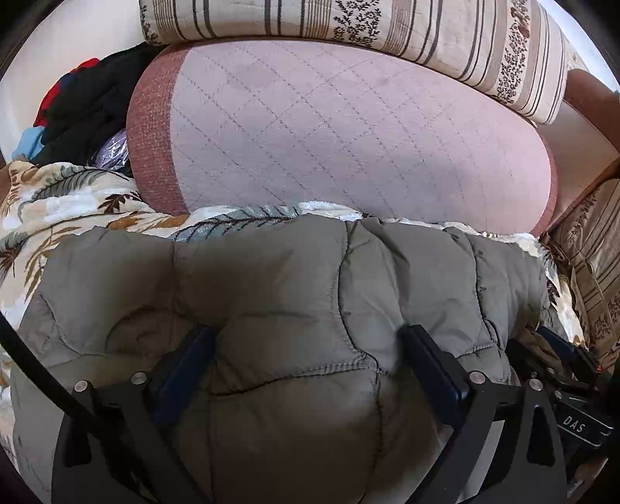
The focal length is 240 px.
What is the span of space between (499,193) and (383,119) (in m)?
0.224

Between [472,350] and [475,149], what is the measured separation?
0.269 m

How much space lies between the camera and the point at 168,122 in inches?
7.73

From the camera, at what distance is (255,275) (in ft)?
0.342

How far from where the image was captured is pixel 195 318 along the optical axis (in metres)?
0.108

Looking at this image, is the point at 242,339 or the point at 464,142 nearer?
the point at 242,339

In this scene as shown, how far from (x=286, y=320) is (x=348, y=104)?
224 millimetres

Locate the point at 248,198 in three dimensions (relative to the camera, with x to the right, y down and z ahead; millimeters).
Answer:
(-70, -70, 266)

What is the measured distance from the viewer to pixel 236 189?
0.257 meters

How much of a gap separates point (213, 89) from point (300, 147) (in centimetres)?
11.6

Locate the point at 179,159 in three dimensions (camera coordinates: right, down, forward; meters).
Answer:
(-0.145, -0.111, 0.223)

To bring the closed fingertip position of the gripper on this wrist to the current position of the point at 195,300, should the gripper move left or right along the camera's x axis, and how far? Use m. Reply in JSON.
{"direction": "left", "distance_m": 0.057}

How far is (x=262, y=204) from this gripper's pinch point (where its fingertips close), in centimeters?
18.3

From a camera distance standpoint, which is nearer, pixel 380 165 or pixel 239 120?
pixel 239 120

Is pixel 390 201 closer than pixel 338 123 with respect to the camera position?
No

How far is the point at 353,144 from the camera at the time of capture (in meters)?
0.230

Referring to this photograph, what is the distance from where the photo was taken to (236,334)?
96 mm

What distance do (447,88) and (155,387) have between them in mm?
386

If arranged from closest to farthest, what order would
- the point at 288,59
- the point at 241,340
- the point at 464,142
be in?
the point at 241,340 < the point at 288,59 < the point at 464,142

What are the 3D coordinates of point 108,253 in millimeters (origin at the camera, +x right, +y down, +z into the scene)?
(-113, -3, 99)

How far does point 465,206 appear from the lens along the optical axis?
287 mm

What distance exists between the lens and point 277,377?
0.084 meters

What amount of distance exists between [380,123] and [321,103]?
0.066 m

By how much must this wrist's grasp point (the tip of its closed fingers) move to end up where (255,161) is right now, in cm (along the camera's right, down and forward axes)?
(-5.6, -13.9, 10.5)

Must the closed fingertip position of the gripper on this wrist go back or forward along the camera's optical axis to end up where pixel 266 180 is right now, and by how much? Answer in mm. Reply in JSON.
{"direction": "forward", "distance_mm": 122}

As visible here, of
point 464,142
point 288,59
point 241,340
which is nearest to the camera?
point 241,340

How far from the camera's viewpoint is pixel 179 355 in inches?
3.11
